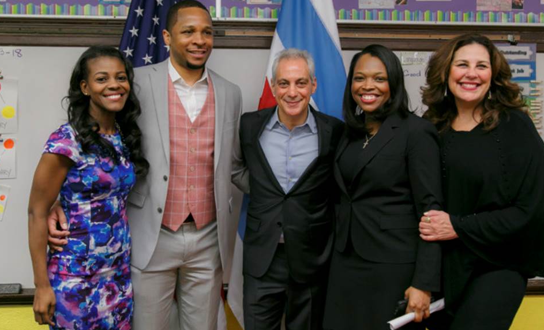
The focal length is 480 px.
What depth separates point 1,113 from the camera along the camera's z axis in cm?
255

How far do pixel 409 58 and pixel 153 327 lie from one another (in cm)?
200

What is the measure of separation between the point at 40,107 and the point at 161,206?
108 cm

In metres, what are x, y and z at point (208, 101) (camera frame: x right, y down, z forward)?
(-0.28, -0.28, 2.13)

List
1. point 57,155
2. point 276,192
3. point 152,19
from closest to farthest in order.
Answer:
1. point 57,155
2. point 276,192
3. point 152,19

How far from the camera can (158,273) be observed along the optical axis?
210 centimetres

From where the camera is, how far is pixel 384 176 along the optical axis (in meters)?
1.84

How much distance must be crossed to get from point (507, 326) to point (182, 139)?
1.47 metres

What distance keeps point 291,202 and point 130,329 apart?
34.5 inches

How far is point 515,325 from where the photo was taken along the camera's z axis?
2902 mm

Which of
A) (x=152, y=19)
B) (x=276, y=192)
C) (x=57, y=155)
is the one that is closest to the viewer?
(x=57, y=155)

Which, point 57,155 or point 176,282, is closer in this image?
point 57,155

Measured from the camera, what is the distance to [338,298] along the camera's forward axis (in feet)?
6.43

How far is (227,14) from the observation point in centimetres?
268

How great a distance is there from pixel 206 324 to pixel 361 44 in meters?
1.73

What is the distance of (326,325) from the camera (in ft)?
6.54

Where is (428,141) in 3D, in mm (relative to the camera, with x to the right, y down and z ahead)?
(595, -89, 1818)

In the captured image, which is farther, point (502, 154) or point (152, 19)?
point (152, 19)

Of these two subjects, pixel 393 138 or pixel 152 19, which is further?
pixel 152 19

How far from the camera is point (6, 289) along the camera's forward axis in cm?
262

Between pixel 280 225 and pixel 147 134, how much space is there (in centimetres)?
69

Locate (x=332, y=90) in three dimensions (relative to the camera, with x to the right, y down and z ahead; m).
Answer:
(0.33, -0.41, 2.60)

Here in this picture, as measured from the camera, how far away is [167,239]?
2088 millimetres
